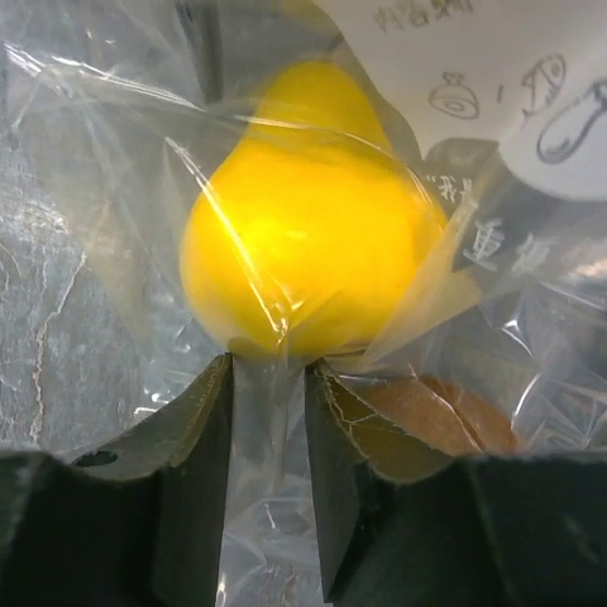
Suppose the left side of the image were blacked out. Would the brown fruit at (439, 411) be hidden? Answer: no
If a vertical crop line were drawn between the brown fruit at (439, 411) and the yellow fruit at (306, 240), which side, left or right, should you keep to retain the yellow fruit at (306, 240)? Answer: left
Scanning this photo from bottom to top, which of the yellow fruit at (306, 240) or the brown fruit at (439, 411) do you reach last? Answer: the yellow fruit
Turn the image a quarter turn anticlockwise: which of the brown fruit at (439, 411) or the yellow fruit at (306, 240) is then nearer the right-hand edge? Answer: the brown fruit
